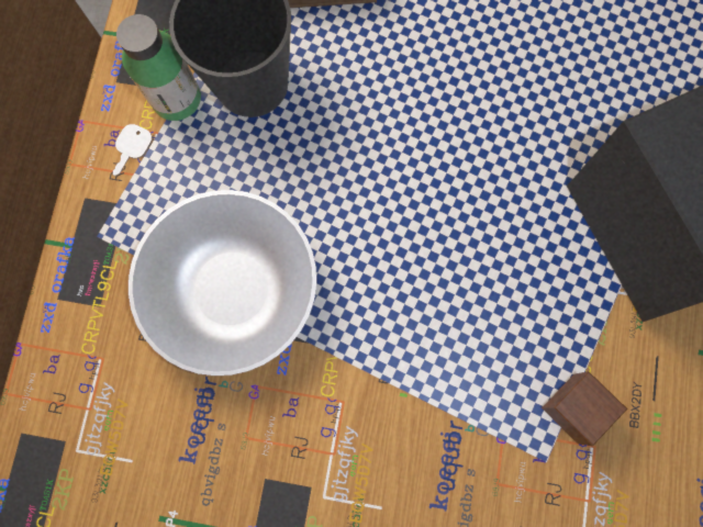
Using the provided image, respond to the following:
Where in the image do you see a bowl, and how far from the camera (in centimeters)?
[222,282], 55.5 centimeters

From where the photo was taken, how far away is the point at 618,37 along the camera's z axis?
59.9 centimetres

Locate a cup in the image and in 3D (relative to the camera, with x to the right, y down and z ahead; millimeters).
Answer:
(236, 49), at (-100, -186, 592)

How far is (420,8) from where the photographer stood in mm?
609

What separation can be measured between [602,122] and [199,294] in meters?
0.370

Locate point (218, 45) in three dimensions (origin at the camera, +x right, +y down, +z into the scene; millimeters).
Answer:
(-112, -184, 574)

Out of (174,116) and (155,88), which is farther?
(174,116)

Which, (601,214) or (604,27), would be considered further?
(604,27)

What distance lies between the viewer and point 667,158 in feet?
1.421

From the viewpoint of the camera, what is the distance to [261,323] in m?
0.547

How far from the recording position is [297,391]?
541mm

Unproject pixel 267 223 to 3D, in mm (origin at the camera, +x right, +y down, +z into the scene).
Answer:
(-68, -32, 547)

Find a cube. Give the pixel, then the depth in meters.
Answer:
[584,408], 0.494 meters

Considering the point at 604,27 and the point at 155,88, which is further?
the point at 604,27

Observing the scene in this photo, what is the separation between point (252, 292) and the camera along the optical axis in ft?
1.814

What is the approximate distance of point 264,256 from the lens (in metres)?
0.559

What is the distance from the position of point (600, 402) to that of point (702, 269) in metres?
0.124

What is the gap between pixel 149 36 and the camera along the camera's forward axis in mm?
494

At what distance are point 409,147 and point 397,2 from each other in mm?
139

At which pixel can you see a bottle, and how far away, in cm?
[157, 68], 51.4 cm

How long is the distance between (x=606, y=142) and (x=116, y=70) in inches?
16.43
